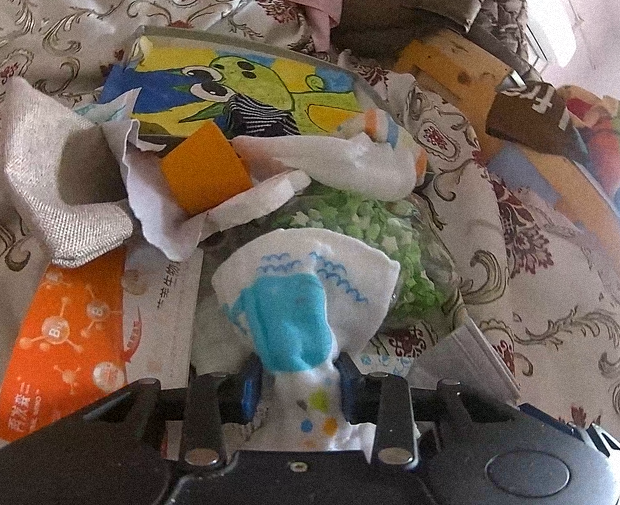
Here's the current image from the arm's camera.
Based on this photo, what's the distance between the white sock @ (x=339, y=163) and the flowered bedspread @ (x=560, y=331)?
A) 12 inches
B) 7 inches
A
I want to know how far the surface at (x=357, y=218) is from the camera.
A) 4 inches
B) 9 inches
B
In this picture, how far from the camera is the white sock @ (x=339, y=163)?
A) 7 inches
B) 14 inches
A
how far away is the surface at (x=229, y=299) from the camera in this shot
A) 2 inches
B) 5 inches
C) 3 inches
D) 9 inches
B
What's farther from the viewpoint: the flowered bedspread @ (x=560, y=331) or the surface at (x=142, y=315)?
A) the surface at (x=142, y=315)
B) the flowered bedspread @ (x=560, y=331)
B
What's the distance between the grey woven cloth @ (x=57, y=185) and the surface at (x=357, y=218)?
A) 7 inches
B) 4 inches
A
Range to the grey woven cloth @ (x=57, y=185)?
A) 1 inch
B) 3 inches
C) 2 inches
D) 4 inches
D
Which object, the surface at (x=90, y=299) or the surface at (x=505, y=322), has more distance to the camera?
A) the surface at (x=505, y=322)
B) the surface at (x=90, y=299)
A
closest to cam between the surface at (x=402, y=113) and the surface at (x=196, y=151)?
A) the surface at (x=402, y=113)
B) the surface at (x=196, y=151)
B
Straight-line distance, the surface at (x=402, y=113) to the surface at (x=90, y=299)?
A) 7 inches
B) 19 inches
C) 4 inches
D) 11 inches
B
